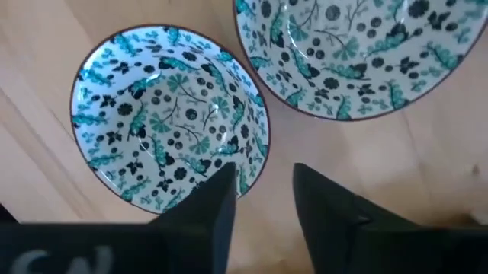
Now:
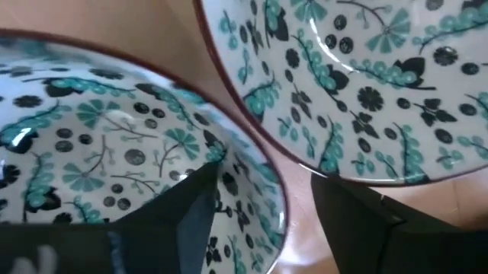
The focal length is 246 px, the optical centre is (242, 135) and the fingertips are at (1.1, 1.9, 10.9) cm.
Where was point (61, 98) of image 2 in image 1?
[162, 70]
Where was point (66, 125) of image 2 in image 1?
[160, 88]
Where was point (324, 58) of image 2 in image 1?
[305, 60]
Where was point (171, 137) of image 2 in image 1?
[214, 102]
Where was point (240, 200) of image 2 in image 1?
[248, 139]
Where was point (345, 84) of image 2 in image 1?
[317, 75]
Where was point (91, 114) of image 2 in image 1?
[174, 83]
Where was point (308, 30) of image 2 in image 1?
[296, 44]
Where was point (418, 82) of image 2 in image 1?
[361, 76]
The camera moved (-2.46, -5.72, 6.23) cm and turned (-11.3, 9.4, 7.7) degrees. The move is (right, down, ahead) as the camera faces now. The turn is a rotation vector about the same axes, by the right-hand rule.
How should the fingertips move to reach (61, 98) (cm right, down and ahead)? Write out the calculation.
Same point in image 1: (162, 70)
Lens distortion: small
With the camera's turn undone = (162, 70) rotated by (11.3, -9.4, -7.7) degrees = (93, 23)
Parallax in y = 23 − 98 = -75 px
Pixels from centre = 23 − 135 = -112 px
Depth = (focal length × move down − pixels from centre × move ahead) / parallax = (246 × (-5.72) − (-112) × 6.23) / (-75) = (-1407.12 − (-697.76)) / (-75) = -709.36 / (-75) = 9.5 cm
Right of the camera = (x − centre x) × depth / focal length = (61 − 242) × 9.5 / 246 = -7.0 cm
Down from the camera = (y − centre y) × depth / focal length = (98 − 135) × 9.5 / 246 = -1.4 cm
Offset = (right, down, depth) − fingertips = (-7.0, -1.4, 9.5) − (1.1, 1.9, 10.9) = (-8.1, -3.3, -1.4) cm
Between the fingers? no
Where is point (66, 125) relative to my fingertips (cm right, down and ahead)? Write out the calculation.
Same point in image 1: (160, 88)
Lens distortion: small
With the camera's turn undone = (160, 88) rotated by (11.3, -9.4, -7.7) degrees = (96, 45)
Parallax in y = 45 − 125 = -80 px
Pixels from centre = 45 − 135 = -90 px
Depth = (focal length × move down − pixels from centre × move ahead) / parallax = (246 × (-5.72) − (-90) × 6.23) / (-80) = (-1407.12 − (-560.7)) / (-80) = -846.42 / (-80) = 10.6 cm
Right of the camera = (x − centre x) × depth / focal length = (66 − 242) × 10.6 / 246 = -7.6 cm
Down from the camera = (y − centre y) × depth / focal length = (125 − 135) × 10.6 / 246 = -0.4 cm
Offset = (right, down, depth) − fingertips = (-7.6, -0.4, 10.6) − (1.1, 1.9, 10.9) = (-8.7, -2.3, -0.3) cm
Between the fingers? no
